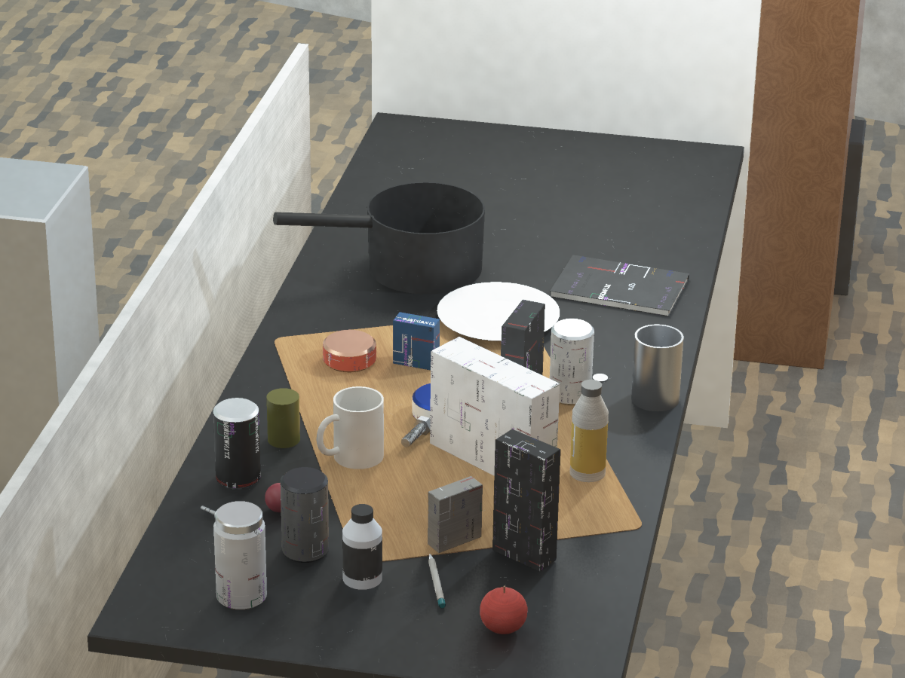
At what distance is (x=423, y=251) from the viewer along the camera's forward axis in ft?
13.612

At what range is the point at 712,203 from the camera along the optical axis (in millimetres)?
4508

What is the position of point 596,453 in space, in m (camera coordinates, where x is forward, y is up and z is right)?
(3.656, -0.168, 0.211)

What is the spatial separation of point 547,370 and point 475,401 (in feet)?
1.091

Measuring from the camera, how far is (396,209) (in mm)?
4310

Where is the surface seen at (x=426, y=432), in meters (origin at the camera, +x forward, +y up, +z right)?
(3.786, -0.142, -0.040)

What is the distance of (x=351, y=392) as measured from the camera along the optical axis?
12.203ft

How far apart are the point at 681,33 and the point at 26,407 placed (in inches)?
55.30

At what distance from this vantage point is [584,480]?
12.067ft

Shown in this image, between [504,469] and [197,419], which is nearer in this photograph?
[504,469]

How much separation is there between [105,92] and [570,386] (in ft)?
9.556

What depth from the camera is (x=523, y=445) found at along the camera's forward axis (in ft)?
11.207

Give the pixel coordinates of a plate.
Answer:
(490, 308)

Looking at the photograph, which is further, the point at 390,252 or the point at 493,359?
the point at 390,252

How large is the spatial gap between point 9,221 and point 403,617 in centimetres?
141.8

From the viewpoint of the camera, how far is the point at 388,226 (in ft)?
14.152

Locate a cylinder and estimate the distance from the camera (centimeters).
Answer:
[283, 418], 372.9 centimeters

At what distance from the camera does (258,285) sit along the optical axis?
15.206 feet

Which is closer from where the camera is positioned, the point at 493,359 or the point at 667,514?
the point at 493,359
